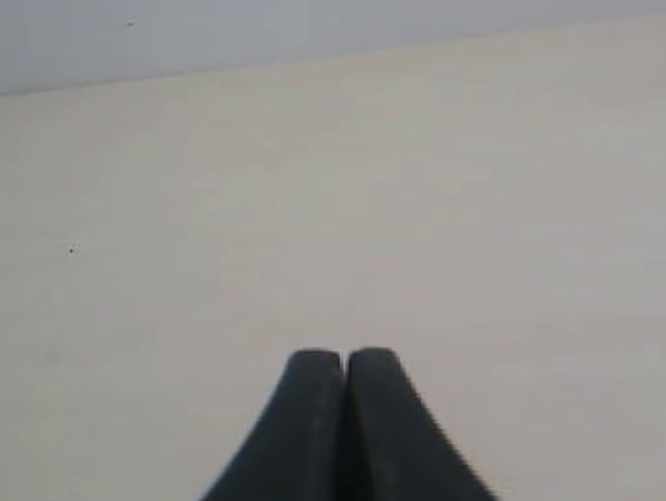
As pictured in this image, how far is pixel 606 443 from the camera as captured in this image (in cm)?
35.8

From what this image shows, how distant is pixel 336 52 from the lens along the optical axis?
0.663 metres

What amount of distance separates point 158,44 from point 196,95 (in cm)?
5.0

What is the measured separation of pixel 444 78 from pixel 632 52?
125 mm

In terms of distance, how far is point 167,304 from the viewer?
460 millimetres

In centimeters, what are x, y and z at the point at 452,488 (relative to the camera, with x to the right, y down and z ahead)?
(1.1, 2.1, 8.6)

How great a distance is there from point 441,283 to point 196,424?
5.15 inches

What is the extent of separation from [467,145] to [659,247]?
0.139 metres

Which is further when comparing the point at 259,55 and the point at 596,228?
the point at 259,55

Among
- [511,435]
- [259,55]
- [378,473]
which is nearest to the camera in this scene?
[378,473]

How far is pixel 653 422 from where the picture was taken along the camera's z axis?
363 millimetres

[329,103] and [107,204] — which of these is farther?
[329,103]

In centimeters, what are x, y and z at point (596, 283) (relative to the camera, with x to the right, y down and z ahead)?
(12.0, 1.5, 43.1)

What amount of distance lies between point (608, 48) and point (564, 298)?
266mm

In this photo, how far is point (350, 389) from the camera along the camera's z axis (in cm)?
10.5

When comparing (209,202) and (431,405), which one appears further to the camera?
(209,202)

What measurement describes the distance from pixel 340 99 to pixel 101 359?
0.258m

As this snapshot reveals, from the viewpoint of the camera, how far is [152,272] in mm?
483

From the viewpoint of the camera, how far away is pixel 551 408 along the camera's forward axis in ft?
1.230

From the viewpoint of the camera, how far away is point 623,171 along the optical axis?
499mm

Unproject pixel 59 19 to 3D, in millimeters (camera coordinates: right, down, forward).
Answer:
(-190, -160, 641)

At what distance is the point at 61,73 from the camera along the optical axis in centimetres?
66.9

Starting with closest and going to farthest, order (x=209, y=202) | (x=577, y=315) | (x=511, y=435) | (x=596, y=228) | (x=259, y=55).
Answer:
(x=511, y=435) < (x=577, y=315) < (x=596, y=228) < (x=209, y=202) < (x=259, y=55)
